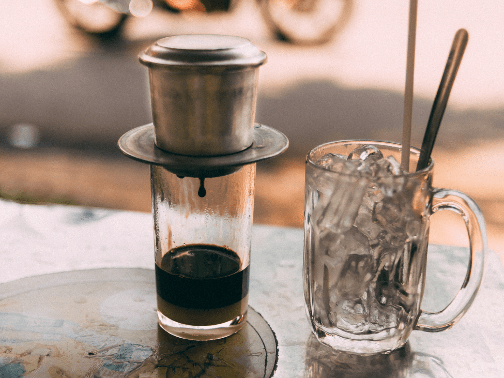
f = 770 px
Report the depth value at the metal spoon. The depth is 433 millimeters.
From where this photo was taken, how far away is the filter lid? Depth: 415 millimeters.
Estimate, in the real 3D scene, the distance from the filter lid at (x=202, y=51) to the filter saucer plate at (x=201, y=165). About 61 millimeters apart.
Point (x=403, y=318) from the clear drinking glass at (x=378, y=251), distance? About 48 millimeters apart.
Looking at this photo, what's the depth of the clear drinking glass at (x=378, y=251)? Maybe 447 millimeters.
